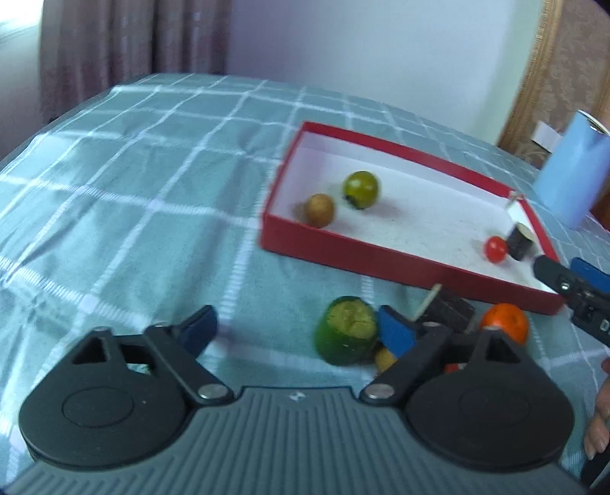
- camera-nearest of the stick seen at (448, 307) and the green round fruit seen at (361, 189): the stick
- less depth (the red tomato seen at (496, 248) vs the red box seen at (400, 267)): the red box
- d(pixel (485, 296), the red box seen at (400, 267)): 0.089m
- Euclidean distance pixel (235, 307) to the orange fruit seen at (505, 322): 0.193m
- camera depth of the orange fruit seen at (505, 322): 0.162m
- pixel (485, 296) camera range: 0.197m
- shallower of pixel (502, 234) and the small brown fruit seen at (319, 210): the small brown fruit seen at (319, 210)
